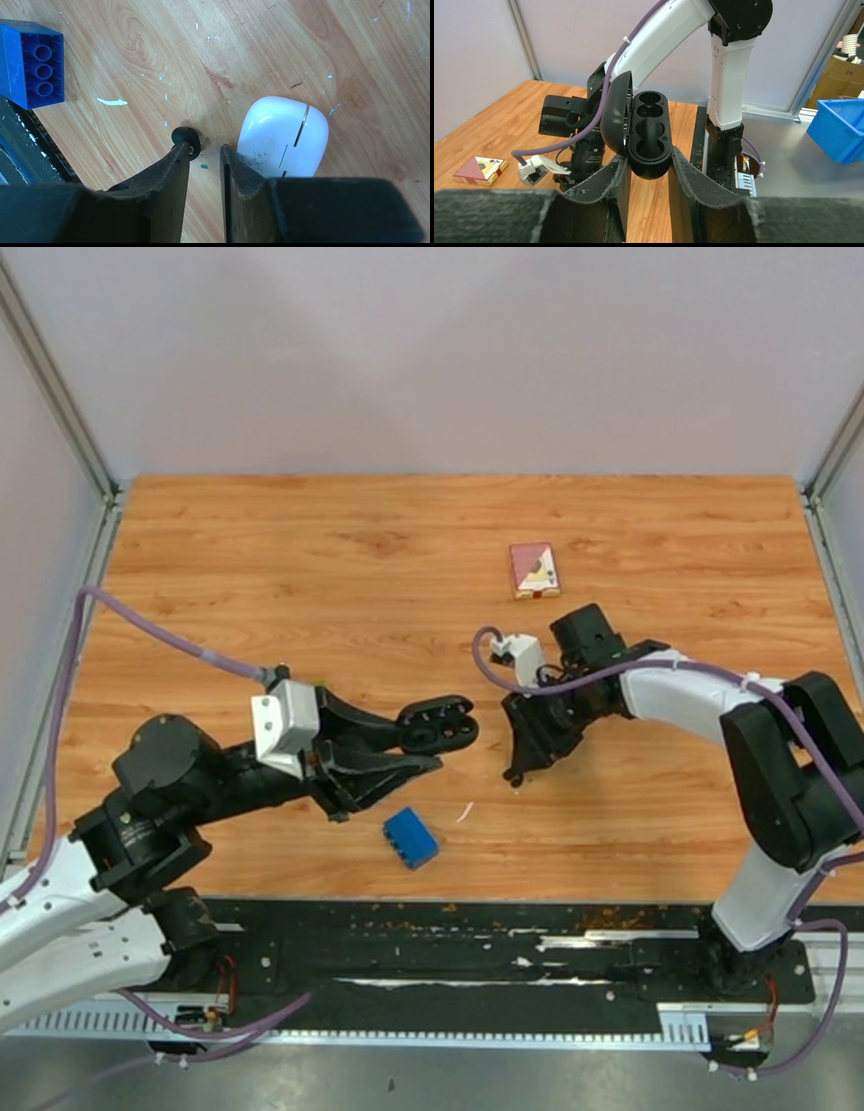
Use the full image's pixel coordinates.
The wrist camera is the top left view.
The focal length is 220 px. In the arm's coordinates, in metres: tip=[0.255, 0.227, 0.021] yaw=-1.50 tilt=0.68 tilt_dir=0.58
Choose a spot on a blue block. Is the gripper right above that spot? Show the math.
Blue block: at (31, 63)
Where the gripper would land: (209, 141)
Offset right in the image ≈ -0.145 m
Offset up in the image ≈ 0.055 m
Image right, in the arm's axes = (cos(yaw), sin(yaw)) = (cos(-1.50), sin(-1.50)) = (0.071, -0.997)
Image up, in the arm's axes = (-sin(yaw), cos(yaw)) = (0.997, 0.071)
Move = offset right * image right + offset up * image up = -0.145 * (0.071, -0.997) + 0.055 * (0.997, 0.071) = (0.045, 0.148) m
New position = tip + move = (0.255, 0.227) + (0.045, 0.148) = (0.300, 0.375) m
Length of the move = sqrt(0.045^2 + 0.148^2) = 0.155 m
Lined up (within 0.02 m)? 0.155 >= 0.02, so no
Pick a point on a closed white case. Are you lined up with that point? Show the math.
Closed white case: at (282, 136)
Where the gripper would land: (209, 141)
Offset right in the image ≈ 0.052 m
Offset up in the image ≈ 0.019 m
Image right, in the arm's axes = (cos(yaw), sin(yaw)) = (cos(-1.50), sin(-1.50)) = (0.071, -0.997)
Image up, in the arm's axes = (-sin(yaw), cos(yaw)) = (0.997, 0.071)
Move = offset right * image right + offset up * image up = 0.052 * (0.071, -0.997) + 0.019 * (0.997, 0.071) = (0.023, -0.050) m
New position = tip + move = (0.255, 0.227) + (0.023, -0.050) = (0.278, 0.177) m
Length of the move = sqrt(0.023^2 + (-0.050)^2) = 0.055 m
Lined up (within 0.02 m)? 0.055 >= 0.02, so no
